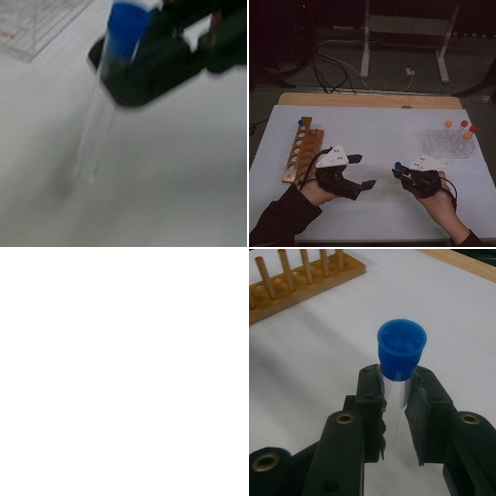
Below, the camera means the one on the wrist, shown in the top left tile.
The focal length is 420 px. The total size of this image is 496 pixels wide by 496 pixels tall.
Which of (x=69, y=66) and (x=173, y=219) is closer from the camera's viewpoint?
(x=173, y=219)

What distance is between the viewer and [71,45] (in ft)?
1.325

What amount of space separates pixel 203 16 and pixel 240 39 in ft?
0.145

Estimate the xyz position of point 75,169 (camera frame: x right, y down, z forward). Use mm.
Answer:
(-33, 31, 283)

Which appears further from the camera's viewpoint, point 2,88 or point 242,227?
point 2,88

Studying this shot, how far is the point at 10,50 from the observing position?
378mm

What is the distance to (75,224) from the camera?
26.6cm

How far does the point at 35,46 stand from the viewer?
387 mm

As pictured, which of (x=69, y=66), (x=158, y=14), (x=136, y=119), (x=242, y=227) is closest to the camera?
(x=158, y=14)

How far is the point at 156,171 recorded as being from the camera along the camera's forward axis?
31.3 cm

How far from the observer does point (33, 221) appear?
26.1 centimetres

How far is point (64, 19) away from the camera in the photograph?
43.1 centimetres

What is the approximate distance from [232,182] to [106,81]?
6.94 inches

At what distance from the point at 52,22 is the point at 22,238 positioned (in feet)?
0.806

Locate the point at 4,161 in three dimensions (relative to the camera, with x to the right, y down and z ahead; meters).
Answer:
(-0.084, 0.027, 0.288)

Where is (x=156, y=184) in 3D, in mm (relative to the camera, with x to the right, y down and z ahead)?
(22, 44, 304)

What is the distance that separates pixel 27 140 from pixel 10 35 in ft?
0.442

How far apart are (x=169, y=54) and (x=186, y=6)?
3.9 cm

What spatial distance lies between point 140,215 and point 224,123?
0.424 ft

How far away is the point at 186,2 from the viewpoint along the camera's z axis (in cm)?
19.9

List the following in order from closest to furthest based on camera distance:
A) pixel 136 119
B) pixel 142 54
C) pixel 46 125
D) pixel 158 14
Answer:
pixel 142 54, pixel 158 14, pixel 46 125, pixel 136 119

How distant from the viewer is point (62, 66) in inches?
14.90
